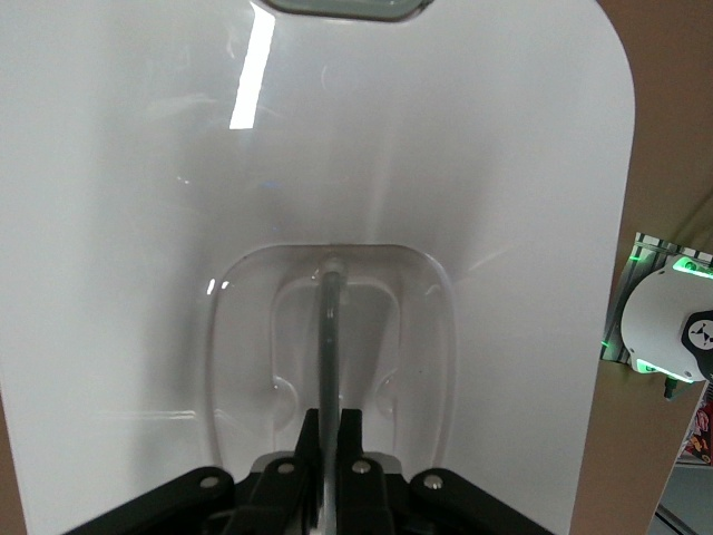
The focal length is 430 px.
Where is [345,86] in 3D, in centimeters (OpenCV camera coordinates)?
(-0.5, -6.8, 15.8)

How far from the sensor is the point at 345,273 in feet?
0.572

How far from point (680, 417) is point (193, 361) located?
82.8cm

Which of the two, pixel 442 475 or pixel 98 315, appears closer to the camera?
pixel 442 475

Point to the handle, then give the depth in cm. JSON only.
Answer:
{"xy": [331, 336], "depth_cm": 16.3}

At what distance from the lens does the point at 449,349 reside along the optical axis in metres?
0.185

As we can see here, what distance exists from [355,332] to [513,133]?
0.333 feet

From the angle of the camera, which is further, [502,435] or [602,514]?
[602,514]

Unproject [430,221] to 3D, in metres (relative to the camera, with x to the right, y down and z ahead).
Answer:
(0.029, -0.021, 0.177)

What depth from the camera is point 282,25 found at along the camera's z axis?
5.77 inches

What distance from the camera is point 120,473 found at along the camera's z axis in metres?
0.174

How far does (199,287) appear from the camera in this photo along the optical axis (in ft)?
0.564

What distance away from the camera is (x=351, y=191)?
0.170 meters

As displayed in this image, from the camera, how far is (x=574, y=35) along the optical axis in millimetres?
158

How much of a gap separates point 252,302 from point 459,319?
0.087 meters

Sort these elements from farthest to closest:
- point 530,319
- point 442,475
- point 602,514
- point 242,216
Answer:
point 602,514 → point 530,319 → point 242,216 → point 442,475

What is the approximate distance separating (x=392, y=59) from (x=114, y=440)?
0.184 m

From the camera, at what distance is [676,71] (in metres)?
0.563
